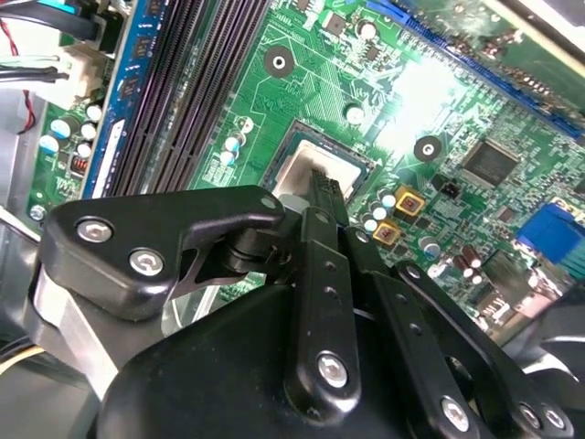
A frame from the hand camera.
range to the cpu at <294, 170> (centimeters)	16.1
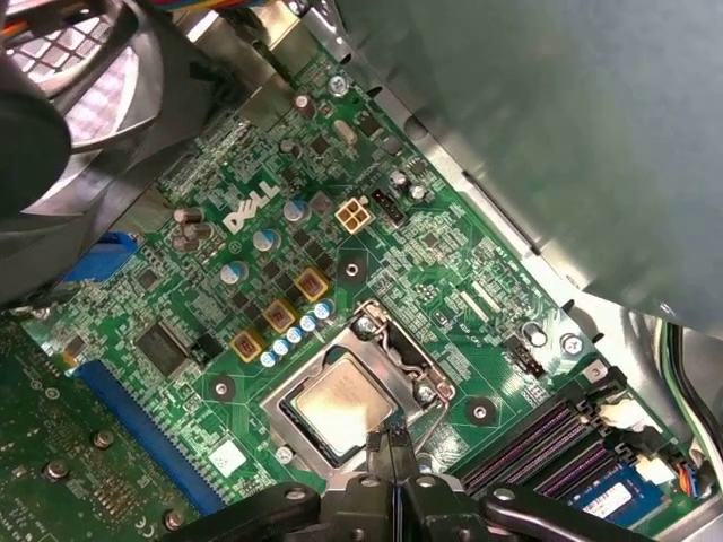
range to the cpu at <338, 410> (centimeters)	17.7
